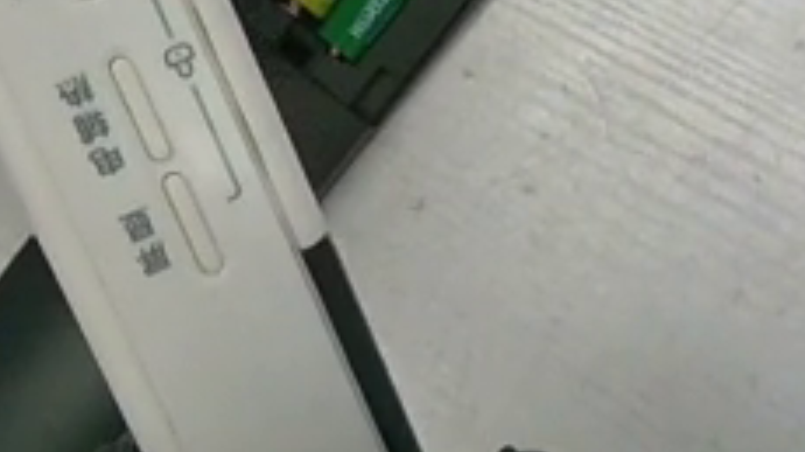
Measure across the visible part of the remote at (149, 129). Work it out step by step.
Physical size: about 2.4 cm
Opposite edges: (17, 189), (260, 81)
Size in pixels = sqrt((260 - 17)^2 + (189 - 81)^2) = 266 px
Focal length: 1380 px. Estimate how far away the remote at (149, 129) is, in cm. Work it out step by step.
Distance = focal length * physical size / size in pixels = 1380 * 2.4 / 266 = 12.5 cm
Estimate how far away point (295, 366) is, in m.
0.132
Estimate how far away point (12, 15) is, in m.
0.121
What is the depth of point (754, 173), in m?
0.236
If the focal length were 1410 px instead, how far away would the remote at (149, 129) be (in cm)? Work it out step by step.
Distance = focal length * physical size / size in pixels = 1410 * 2.4 / 266 = 12.7 cm
